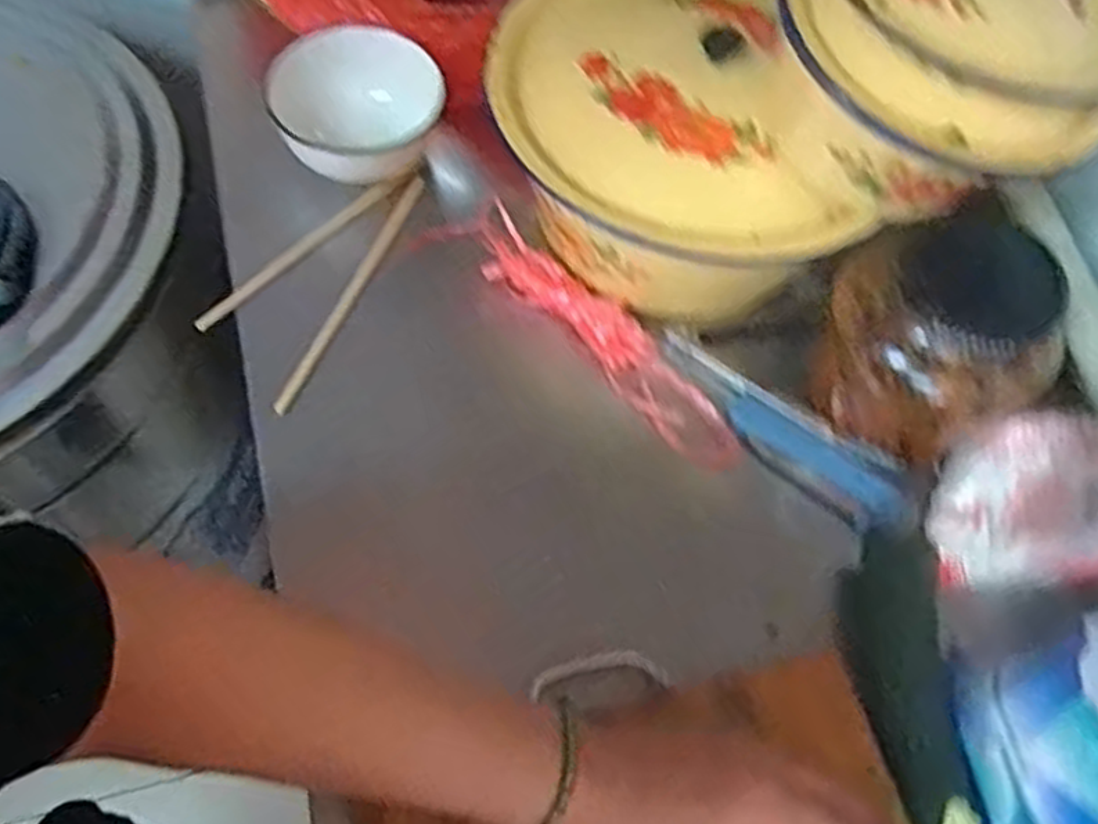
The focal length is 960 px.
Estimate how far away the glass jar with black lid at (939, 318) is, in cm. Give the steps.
Edges: (929, 221), (929, 470)
Physical size ≈ 13.8 cm
Apparent size = 470 - 221 = 249 px
Distance = focal length · physical size / apparent size = 960 · 13.8 / 249 = 53.2 cm
